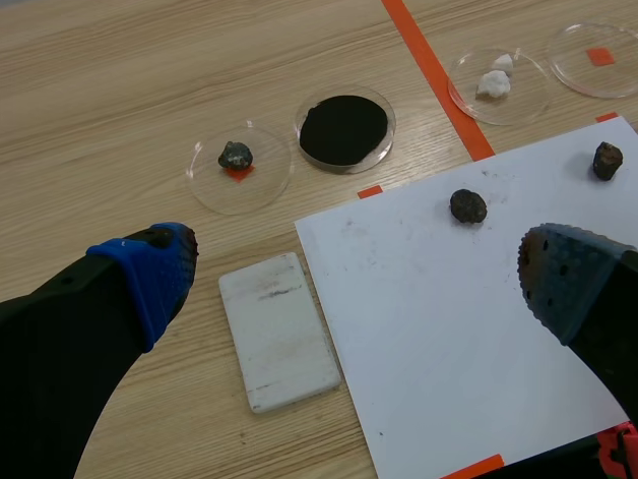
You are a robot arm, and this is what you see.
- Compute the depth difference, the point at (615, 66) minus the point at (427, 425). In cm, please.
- 10.8 centimeters
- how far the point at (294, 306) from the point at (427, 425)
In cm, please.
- 11.9 centimeters
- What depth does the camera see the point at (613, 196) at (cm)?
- 31.1 centimeters
